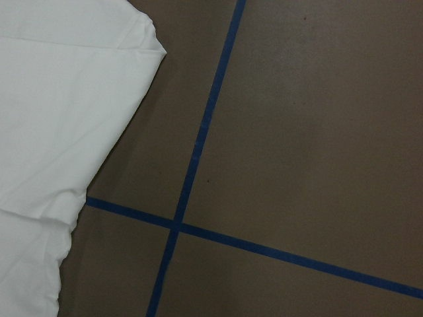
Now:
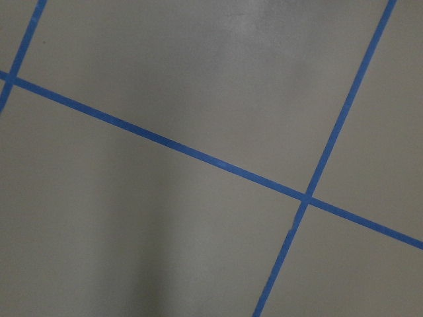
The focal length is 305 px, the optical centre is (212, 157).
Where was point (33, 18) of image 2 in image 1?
[193, 157]
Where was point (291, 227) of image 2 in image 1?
out of view
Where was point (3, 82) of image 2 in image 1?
[168, 230]
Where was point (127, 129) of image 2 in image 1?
[310, 266]
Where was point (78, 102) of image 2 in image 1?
[252, 242]
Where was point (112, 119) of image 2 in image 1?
[291, 257]
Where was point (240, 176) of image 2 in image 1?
out of view
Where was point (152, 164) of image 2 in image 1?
[343, 304]
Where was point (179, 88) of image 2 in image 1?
[362, 212]
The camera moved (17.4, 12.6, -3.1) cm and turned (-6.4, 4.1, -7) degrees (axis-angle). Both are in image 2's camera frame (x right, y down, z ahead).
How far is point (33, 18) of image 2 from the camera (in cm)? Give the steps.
In image 1: (193, 157)
Lens distortion: small
Without the rotation = (193, 157) rotated by (6.4, -4.1, 7) degrees = (173, 119)
Disparity in x = 173 - 33 = 140 px
Pixels from centre = 173 - 212 = -39 px
Depth = (focal length · move right - pixels from centre · move ahead) / disparity = (305 · 17.4 - (-39) · (-3.1)) / 140 = (5307 - 120.9) / 140 = 5186.1 / 140 = 37.0 cm
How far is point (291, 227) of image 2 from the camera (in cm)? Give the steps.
In image 1: out of view, so can't triangulate
Depth by eye ≈ 39.8 cm
